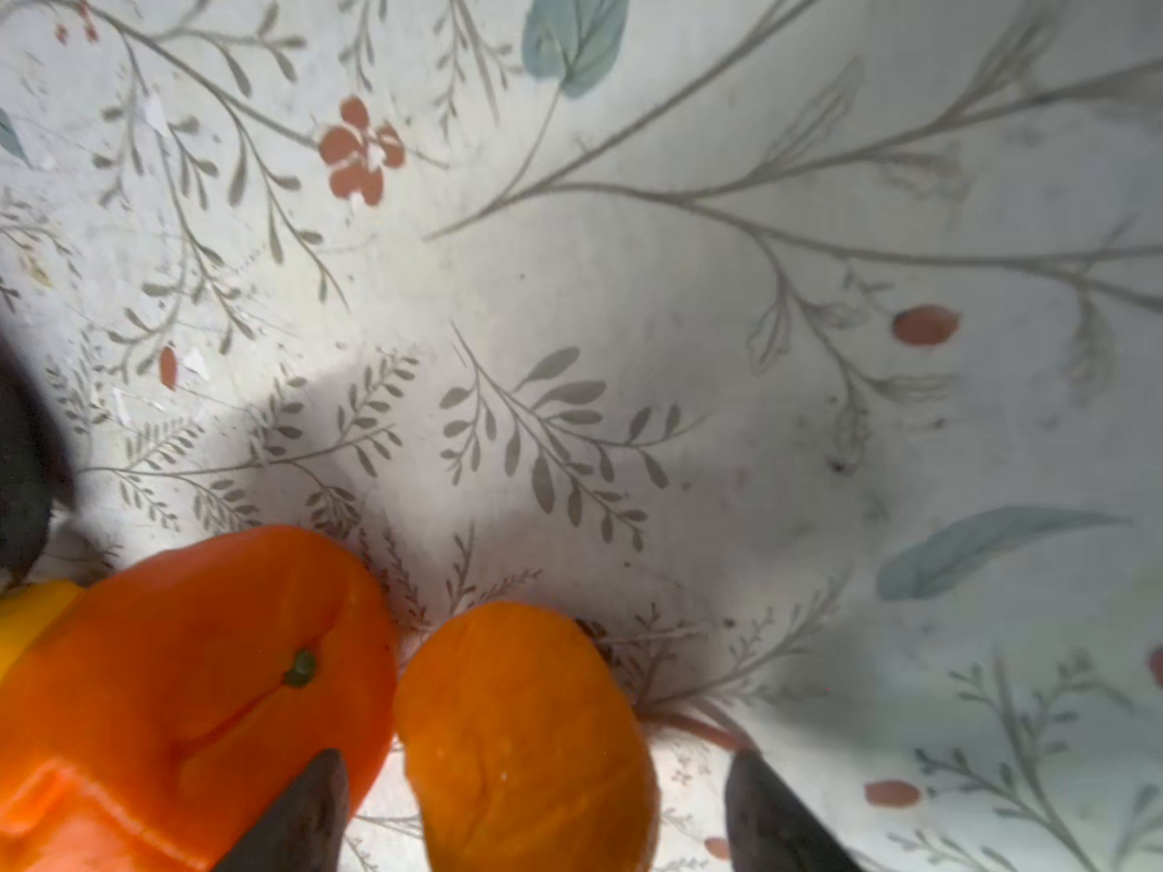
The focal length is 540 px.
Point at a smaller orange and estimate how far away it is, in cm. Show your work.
Location: (530, 777)
Edge pixels: (422, 811), (648, 751)
Span in pixels = sqrt((648 - 422)^2 + (811 - 751)^2) = 234 px
Physical span ≈ 3.9 cm
Distance = focal length * physical span / span in pixels = 540 * 3.9 / 234 = 9.0 cm
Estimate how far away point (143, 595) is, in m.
0.10
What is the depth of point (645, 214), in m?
0.09
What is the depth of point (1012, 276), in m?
0.07
